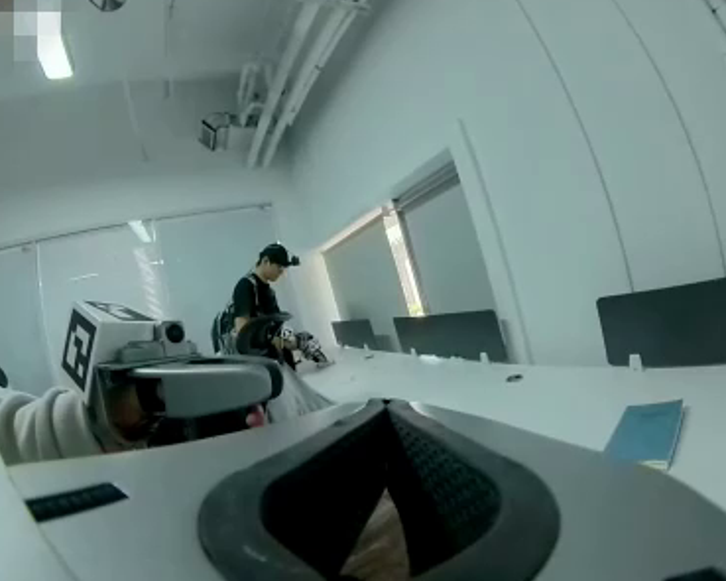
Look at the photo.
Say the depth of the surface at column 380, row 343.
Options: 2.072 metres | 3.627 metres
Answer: 2.072 metres
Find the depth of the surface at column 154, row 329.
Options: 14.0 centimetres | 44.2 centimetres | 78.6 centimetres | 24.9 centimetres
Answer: 24.9 centimetres
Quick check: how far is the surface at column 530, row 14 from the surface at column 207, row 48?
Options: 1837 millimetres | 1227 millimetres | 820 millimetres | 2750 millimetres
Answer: 2750 millimetres
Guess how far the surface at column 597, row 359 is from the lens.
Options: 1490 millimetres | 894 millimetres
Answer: 894 millimetres
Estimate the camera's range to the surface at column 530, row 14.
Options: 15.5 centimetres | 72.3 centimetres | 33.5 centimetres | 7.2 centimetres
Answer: 72.3 centimetres
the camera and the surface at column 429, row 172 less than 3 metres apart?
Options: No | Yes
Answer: Yes
